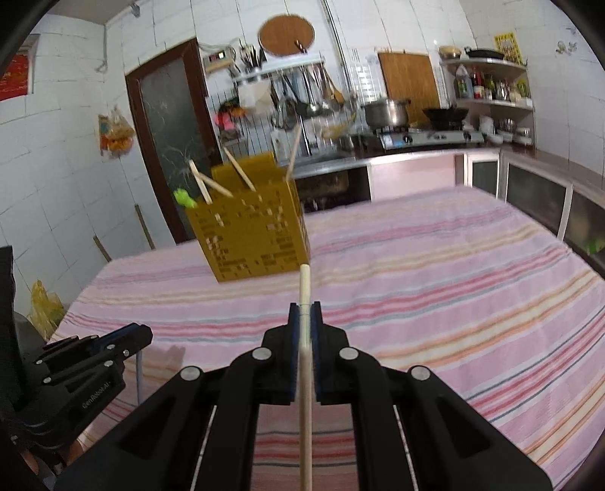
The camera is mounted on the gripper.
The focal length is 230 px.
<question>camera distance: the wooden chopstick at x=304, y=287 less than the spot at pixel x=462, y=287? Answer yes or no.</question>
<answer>yes</answer>
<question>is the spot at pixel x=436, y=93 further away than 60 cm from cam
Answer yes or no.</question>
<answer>yes</answer>
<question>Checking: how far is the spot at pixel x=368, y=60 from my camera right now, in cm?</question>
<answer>About 116.6 cm from the camera.</answer>
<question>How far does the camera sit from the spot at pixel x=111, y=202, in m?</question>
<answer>Estimated at 1.270 m.</answer>
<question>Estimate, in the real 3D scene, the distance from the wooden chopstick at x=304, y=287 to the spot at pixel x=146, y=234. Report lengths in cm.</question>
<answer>About 200.7 cm, straight-line.</answer>
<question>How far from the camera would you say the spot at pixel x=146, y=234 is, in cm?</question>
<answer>163.8 cm, roughly.</answer>
